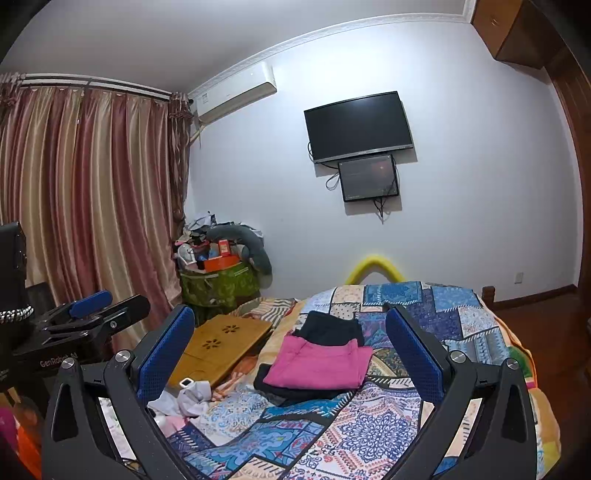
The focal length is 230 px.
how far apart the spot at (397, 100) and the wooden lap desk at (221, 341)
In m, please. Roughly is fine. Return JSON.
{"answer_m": 1.8}
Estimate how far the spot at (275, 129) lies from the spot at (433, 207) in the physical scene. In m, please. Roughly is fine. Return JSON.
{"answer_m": 1.4}
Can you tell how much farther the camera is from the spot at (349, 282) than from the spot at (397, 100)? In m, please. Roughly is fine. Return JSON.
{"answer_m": 0.4}
